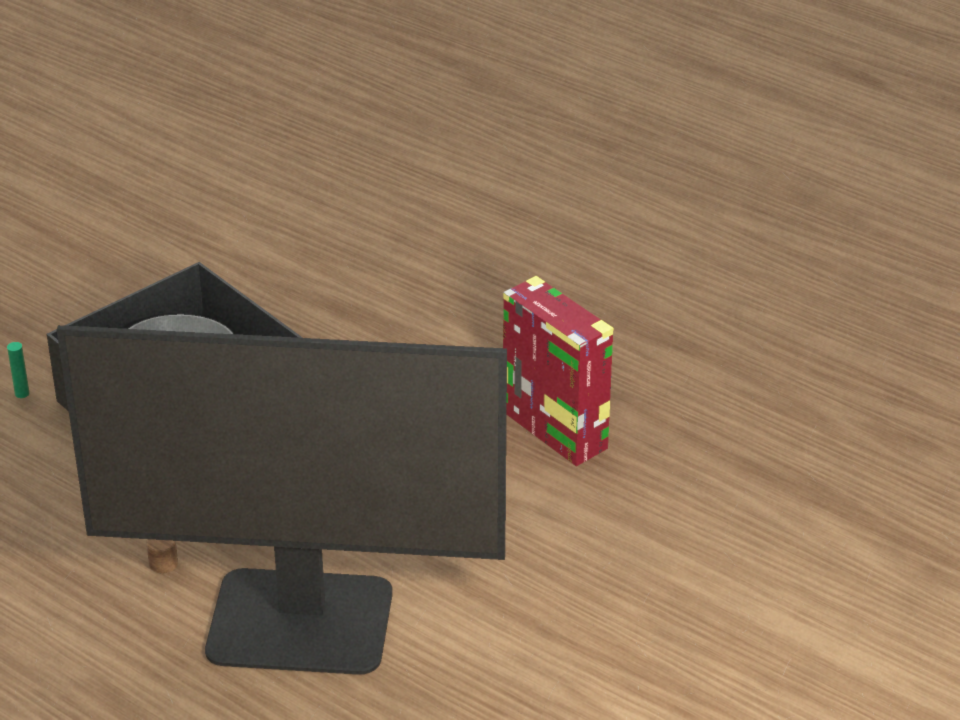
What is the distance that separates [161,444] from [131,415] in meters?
0.05

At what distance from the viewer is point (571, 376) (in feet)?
9.75

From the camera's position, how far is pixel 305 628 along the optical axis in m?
2.79

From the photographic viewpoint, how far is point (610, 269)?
3.42 meters

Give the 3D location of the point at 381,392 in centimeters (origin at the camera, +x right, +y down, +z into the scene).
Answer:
(-11.3, 3.7, 257.0)

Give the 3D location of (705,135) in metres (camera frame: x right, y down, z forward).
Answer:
(0.376, -0.374, 3.723)

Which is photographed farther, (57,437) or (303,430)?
(57,437)

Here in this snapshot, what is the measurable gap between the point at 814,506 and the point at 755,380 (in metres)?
0.28

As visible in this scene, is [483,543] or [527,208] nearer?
[483,543]

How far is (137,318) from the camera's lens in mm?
3194

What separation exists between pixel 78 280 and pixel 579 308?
2.792 ft

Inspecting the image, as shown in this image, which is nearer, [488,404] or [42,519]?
[488,404]

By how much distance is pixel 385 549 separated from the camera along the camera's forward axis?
2721 mm

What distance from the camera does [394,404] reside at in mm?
2579

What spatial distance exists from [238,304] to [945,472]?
3.329 feet

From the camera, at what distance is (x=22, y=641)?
279.1 cm

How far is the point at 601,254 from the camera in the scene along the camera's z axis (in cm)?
345.2

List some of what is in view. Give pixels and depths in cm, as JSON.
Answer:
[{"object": "cylinder", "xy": [162, 555], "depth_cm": 286.8}]
